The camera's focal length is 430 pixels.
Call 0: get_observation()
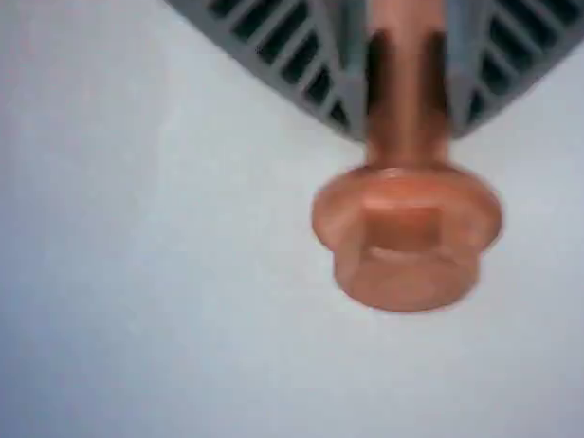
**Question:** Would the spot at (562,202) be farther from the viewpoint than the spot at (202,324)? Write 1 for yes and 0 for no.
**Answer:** 0

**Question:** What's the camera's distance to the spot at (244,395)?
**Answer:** 17.8 cm.

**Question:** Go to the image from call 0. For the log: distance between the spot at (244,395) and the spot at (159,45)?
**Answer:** 13.7 cm.

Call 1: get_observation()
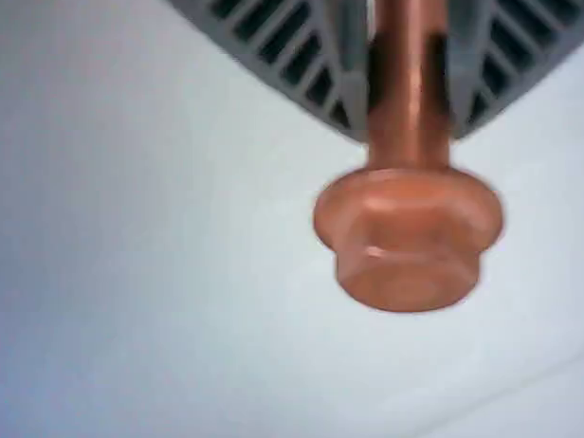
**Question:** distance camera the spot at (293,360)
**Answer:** 27.9 cm.

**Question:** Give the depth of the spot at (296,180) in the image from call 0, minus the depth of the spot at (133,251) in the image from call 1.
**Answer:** -15.7 cm.

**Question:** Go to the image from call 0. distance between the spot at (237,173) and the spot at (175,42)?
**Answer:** 4.6 cm.

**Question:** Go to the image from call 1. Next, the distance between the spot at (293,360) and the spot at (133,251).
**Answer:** 13.3 cm.

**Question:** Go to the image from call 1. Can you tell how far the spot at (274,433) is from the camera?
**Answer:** 27.2 cm.

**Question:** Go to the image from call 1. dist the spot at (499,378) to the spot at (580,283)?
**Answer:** 8.2 cm.

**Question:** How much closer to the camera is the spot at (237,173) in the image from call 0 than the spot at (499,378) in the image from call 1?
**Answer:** 12.4 cm.

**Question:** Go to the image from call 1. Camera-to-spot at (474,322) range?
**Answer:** 27.7 cm.

